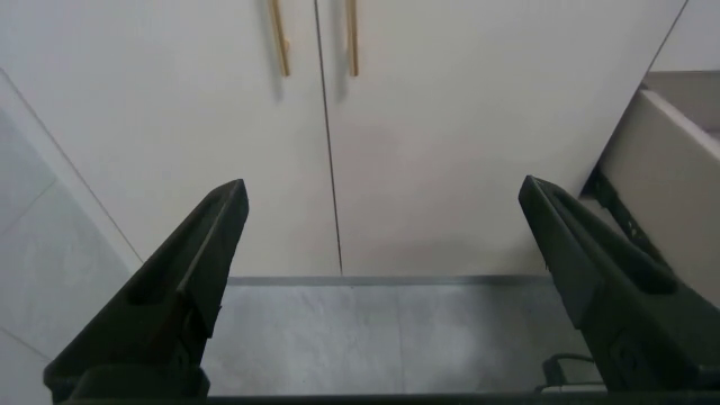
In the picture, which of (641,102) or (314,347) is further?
(314,347)

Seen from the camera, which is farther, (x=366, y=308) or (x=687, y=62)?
(x=366, y=308)

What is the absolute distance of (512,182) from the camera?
533 millimetres

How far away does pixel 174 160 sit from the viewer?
1.655 feet

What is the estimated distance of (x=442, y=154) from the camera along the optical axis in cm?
49.6

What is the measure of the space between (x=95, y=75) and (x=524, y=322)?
0.815 metres

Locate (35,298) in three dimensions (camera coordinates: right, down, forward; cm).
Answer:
(-42.9, 12.6, 48.1)

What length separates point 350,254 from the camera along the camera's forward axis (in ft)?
2.124

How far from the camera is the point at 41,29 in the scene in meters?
0.389

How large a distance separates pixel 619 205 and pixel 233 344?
713 millimetres

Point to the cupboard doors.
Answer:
[450, 135]

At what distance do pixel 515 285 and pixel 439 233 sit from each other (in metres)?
0.301

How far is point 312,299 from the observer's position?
2.543 ft

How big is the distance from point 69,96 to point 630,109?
70.8cm

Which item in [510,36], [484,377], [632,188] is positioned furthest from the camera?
[484,377]

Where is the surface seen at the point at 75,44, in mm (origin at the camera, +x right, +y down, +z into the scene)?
(-310, -175, 398)

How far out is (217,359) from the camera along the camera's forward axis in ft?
2.311

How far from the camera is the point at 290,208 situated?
56.9 cm
